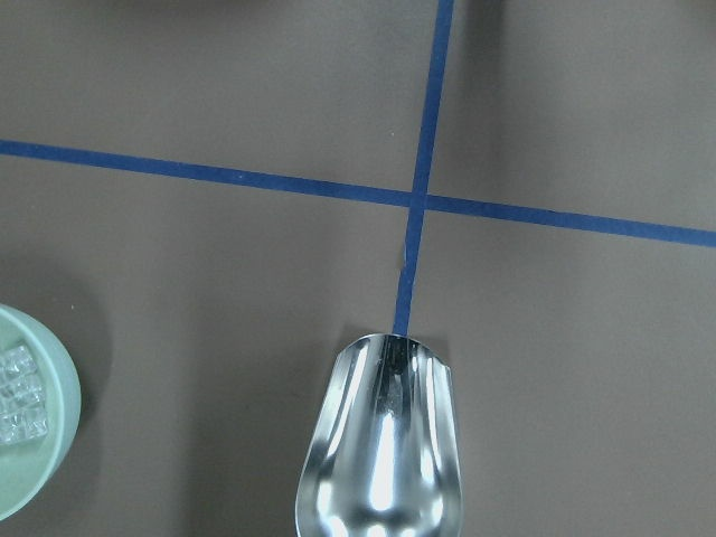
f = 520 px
From the viewpoint of this photo, the shiny metal scoop at pixel <382, 459> is 0.313 meters away.
The distance from the camera to the spot at pixel <232, 521> is 0.340 meters.
The spot at pixel <28, 86> appears at a camera distance of 0.348 meters.
The spot at pixel <653, 473> lies at roughly 0.332 meters from the camera.
